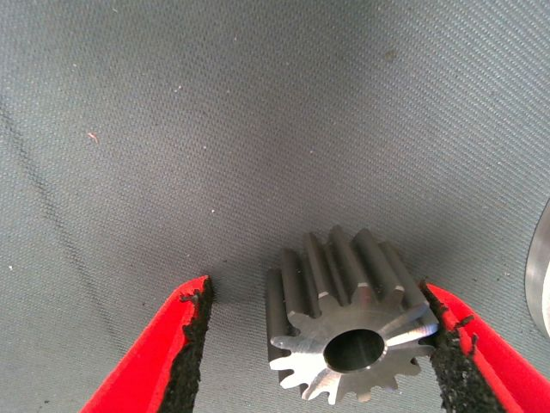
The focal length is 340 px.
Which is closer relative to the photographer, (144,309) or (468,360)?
(468,360)

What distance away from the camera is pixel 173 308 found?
0.081 meters

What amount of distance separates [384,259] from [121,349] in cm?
9.1

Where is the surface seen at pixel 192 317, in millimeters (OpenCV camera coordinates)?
(-21, 25, 80)

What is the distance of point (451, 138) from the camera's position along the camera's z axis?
8.6 cm

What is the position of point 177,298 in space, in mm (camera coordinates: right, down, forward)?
(-26, 22, 85)

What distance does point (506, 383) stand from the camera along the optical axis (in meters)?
0.062

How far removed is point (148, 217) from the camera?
0.291 ft

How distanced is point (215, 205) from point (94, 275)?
42mm

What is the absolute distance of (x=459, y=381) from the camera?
0.071 metres

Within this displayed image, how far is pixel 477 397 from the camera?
0.065 meters

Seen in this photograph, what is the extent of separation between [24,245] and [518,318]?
0.532 feet

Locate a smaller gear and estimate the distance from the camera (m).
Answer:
[348,323], 0.075 m

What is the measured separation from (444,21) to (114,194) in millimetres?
87

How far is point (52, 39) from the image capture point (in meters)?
0.068

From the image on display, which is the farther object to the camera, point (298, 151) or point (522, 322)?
point (522, 322)

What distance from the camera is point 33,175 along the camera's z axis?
8.1 centimetres

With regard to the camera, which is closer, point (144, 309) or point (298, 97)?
point (298, 97)
